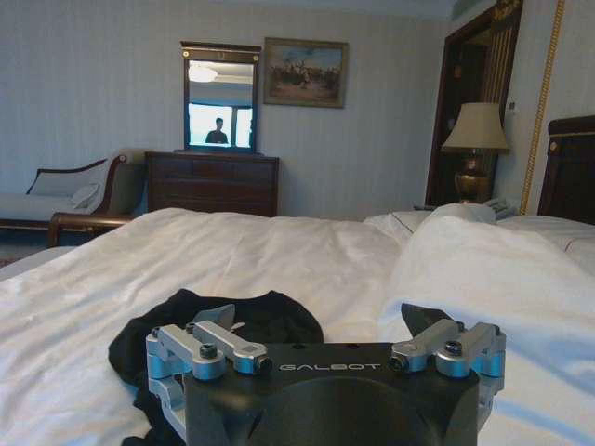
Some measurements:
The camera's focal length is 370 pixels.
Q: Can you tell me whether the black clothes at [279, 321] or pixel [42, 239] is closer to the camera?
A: Looks like the black clothes at [279, 321].
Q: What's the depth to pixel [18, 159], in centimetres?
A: About 350.3cm from the camera.
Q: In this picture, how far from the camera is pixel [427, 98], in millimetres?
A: Pixel [427, 98] sits about 3598mm away.
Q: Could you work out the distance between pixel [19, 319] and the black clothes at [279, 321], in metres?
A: Around 0.463m.
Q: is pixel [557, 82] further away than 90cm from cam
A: Yes
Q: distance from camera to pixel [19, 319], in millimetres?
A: About 648mm.
